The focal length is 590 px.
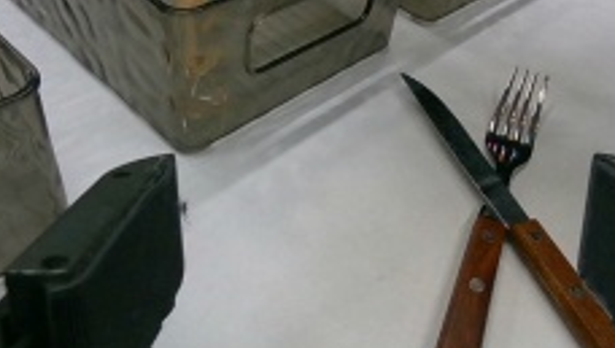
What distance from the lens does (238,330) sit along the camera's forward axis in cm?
21.4

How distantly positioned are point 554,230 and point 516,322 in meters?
0.055

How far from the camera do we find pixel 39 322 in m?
0.067

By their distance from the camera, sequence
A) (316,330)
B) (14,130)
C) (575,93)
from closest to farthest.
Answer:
1. (14,130)
2. (316,330)
3. (575,93)

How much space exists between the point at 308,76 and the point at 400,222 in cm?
9.3

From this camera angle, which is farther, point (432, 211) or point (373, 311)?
point (432, 211)

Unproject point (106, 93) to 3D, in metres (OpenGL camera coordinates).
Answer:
(-0.099, 0.040, -0.294)

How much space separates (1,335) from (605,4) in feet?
1.469

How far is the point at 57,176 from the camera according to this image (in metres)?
0.213

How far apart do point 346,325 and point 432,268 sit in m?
0.046

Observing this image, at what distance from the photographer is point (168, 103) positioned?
0.253 metres

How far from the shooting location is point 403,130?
29.6 centimetres

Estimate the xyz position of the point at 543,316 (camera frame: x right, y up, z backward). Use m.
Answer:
(0.093, -0.056, -0.228)

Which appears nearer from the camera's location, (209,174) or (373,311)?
(373,311)

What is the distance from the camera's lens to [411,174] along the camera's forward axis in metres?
0.276

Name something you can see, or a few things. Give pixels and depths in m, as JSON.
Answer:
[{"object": "knife", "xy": [586, 343], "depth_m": 0.214}]

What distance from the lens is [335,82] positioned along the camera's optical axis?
317 mm

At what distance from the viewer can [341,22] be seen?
0.314 meters
